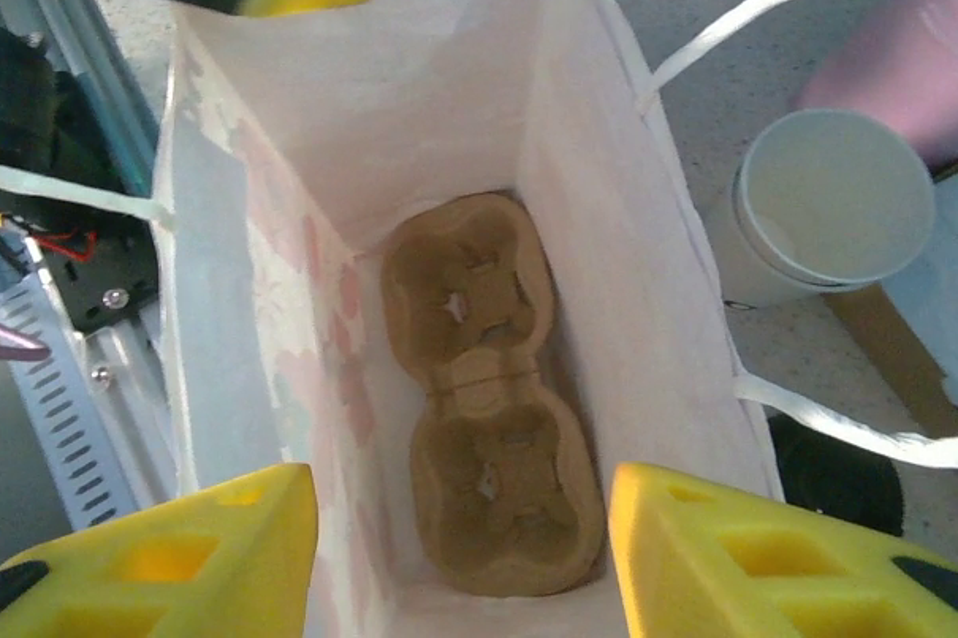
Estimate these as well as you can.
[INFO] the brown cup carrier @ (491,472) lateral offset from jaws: right by 2.0 centimetres
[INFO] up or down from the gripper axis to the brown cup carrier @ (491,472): down
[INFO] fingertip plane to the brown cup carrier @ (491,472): 20.8 centimetres
